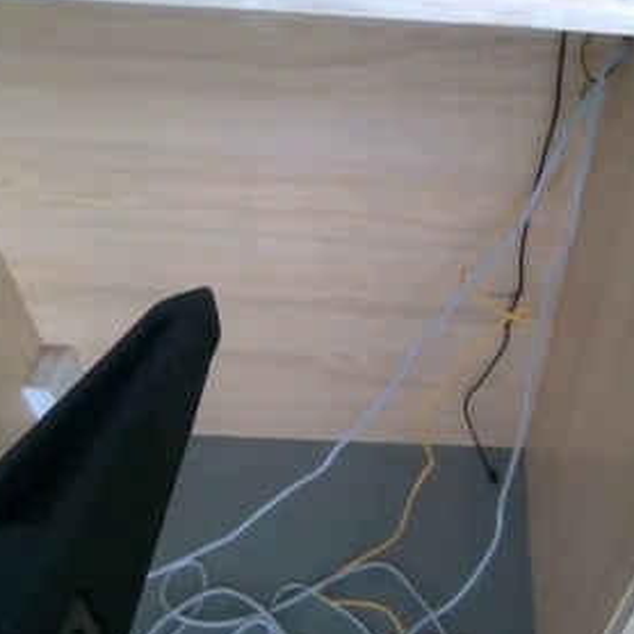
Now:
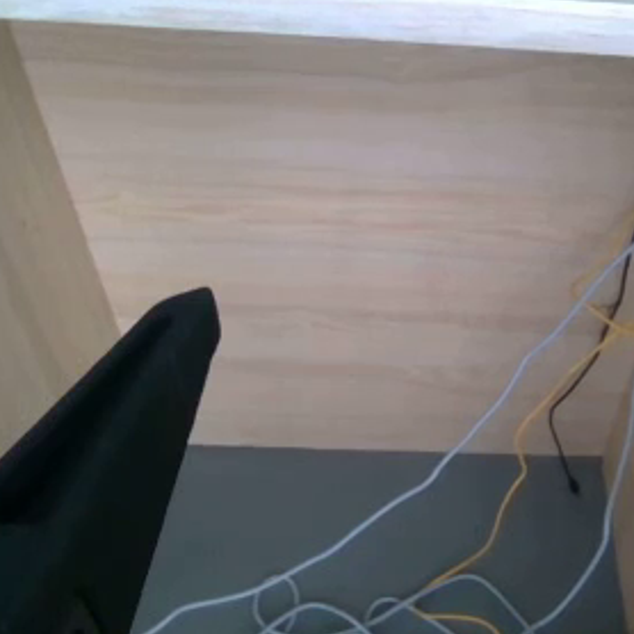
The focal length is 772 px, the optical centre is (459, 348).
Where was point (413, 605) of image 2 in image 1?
[320, 591]
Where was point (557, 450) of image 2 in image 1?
[473, 441]
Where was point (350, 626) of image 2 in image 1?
[254, 611]
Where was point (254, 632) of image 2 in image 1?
[158, 616]
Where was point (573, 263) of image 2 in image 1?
[471, 252]
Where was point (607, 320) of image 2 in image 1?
[502, 308]
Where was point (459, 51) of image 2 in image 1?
[333, 38]
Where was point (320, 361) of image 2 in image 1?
[232, 348]
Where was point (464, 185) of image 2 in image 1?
[353, 173]
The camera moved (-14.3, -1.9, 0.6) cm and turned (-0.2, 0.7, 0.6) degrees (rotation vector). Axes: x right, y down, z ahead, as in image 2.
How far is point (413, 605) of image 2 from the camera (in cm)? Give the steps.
In image 1: (320, 591)
Lens distortion: small
Corrected for the turn = (320, 591) rotated by (0.2, -0.7, -0.6) degrees = (313, 590)
Disparity in x = 313 - 413 = -100 px
Pixels from centre = 313 - 459 = -146 px
Depth = (focal length * move right - pixels from centre * move ahead) / disparity = (772 * (-14.3) - (-146) * 0.6) / (-100) = (-11039.6 - (-87.6)) / (-100) = -10952 / (-100) = 109.5 cm
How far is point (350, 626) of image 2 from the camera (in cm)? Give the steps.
In image 1: (254, 611)
Lens distortion: small
Corrected for the turn = (254, 611) rotated by (0.2, -0.7, -0.6) degrees = (247, 611)
Disparity in x = 247 - 350 = -103 px
Pixels from centre = 247 - 459 = -212 px
Depth = (focal length * move right - pixels from centre * move ahead) / disparity = (772 * (-14.3) - (-212) * 0.6) / (-103) = (-11039.6 - (-127.2)) / (-103) = -10912.4 / (-103) = 105.9 cm
